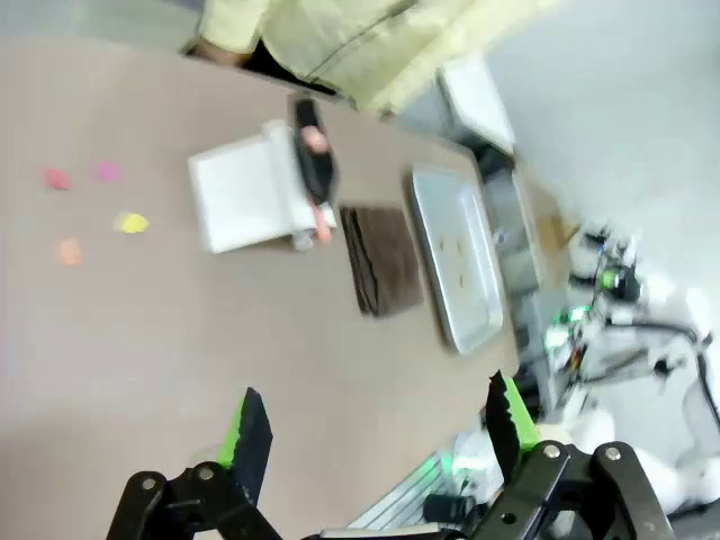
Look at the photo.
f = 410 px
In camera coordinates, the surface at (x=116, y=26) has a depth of 1.131m.
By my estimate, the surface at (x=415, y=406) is 0.628m from the camera.
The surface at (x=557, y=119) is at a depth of 3.406m.
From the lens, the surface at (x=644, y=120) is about 2.890m away.
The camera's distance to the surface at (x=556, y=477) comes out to 0.081m.
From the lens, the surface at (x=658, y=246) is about 3.090m away.
